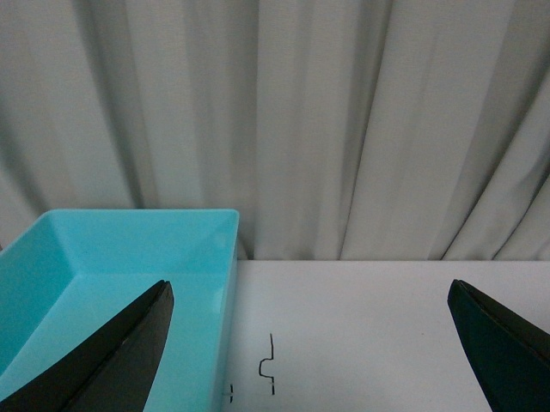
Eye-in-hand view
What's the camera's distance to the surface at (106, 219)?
Looks like 17.0in.
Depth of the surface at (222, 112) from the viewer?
Depth: 15.0in.
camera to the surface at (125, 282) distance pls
Looks like 18.3in.
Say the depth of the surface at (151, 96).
That's 14.3in.
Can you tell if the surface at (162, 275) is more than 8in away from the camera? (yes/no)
Yes.
